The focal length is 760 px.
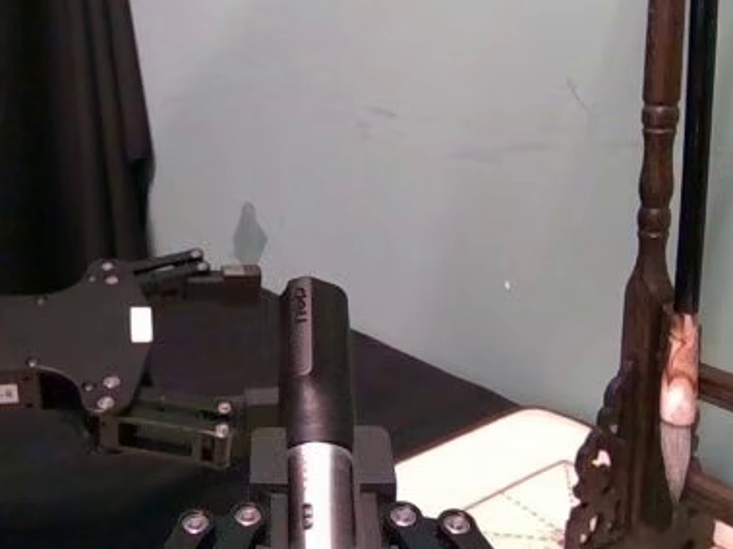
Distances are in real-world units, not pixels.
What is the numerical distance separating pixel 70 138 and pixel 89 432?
64.9 cm

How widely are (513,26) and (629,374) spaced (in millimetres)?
234

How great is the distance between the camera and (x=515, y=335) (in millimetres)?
500

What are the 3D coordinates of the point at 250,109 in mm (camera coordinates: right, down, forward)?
(-107, -153, 686)

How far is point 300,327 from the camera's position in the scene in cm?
17.2

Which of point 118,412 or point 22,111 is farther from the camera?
point 22,111

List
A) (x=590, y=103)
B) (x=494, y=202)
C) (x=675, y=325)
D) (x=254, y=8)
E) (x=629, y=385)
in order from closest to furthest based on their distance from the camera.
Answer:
(x=675, y=325) < (x=629, y=385) < (x=590, y=103) < (x=494, y=202) < (x=254, y=8)

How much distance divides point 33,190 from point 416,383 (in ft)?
1.927

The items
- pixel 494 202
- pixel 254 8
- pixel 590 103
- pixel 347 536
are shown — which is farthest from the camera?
pixel 254 8

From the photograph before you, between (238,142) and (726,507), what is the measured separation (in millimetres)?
526

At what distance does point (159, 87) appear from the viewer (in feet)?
2.691

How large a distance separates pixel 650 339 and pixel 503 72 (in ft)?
0.717

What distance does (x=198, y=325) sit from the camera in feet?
2.073

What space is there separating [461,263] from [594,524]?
223 millimetres

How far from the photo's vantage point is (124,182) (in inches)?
33.84

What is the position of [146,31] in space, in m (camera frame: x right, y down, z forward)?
(-0.248, -0.273, 0.818)

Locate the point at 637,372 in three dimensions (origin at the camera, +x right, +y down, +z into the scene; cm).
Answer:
(10.4, 3.7, 31.2)

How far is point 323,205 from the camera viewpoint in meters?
0.633

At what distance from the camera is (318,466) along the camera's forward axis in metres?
0.155

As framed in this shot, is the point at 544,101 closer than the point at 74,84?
Yes

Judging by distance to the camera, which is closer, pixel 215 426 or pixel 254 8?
pixel 215 426

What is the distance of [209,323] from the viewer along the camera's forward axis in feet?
2.088

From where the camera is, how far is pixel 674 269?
1.178ft
